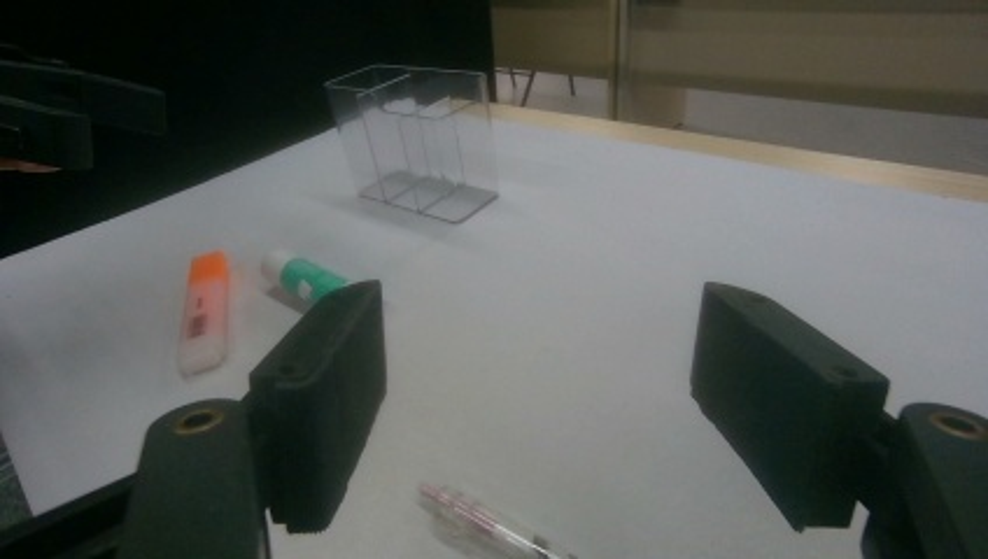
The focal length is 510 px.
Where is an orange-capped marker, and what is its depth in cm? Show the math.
Position in the image: (203, 313)
Endpoints: (184, 311), (230, 315)
Size in the image = √((230 − 184)² + (315 − 311)²) = 46 px
True size ≈ 2.8 cm
Distance from the camera = focal length × true size / size in the image = 510 × 2.8 / 46 = 31.0 cm
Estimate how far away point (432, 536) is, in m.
0.202
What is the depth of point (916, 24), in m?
1.251
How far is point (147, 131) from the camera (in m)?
0.291
